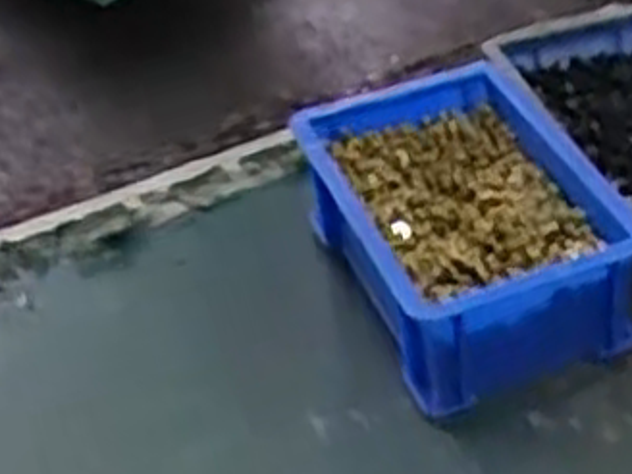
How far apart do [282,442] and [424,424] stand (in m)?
0.053

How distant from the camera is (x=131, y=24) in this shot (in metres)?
0.725

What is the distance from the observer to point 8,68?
0.721 metres

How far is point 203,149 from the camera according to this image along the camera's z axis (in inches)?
25.31

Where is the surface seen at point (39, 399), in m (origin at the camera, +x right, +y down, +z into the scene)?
(-0.105, 0.062, 0.518)

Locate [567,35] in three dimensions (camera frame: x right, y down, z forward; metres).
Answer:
(0.117, -0.094, 0.602)

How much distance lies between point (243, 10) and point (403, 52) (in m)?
0.101

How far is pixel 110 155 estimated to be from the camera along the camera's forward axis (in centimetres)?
65.4

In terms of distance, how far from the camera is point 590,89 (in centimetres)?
58.5

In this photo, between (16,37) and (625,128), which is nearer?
(625,128)

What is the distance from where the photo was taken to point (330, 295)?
55.7 cm

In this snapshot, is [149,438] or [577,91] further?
[577,91]

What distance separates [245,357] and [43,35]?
0.283 m

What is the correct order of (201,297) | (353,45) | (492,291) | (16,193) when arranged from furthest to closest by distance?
(353,45) → (16,193) → (201,297) → (492,291)

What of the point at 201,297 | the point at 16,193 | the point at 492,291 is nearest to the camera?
the point at 492,291

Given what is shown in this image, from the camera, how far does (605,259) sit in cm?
46.7

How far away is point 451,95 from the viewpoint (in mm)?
569

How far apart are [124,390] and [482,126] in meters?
0.185

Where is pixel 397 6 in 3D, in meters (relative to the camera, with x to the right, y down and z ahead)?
(0.046, -0.128, 0.729)

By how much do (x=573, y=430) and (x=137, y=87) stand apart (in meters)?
0.327

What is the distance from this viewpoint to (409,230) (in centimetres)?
52.2

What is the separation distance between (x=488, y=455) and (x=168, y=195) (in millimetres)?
214

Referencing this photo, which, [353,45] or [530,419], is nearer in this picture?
[530,419]
